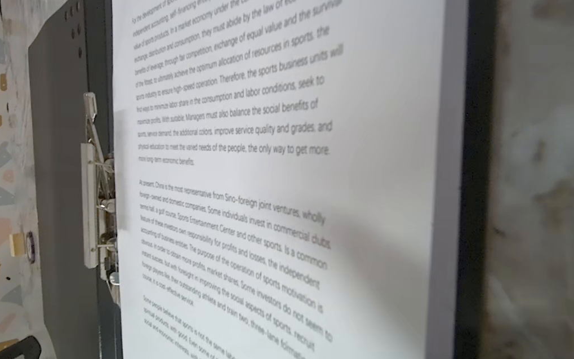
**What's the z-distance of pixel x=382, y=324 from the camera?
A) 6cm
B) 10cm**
B

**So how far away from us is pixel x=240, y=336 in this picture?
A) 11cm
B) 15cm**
B

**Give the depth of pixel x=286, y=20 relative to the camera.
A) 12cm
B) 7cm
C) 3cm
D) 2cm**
A

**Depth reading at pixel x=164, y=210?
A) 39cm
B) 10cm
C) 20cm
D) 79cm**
C

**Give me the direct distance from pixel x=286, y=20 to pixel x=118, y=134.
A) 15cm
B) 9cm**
A

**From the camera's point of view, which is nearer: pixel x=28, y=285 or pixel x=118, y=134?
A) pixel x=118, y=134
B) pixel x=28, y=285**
A

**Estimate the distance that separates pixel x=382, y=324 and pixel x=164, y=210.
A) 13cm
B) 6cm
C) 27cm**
A

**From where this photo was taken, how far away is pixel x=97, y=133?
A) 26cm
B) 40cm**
A

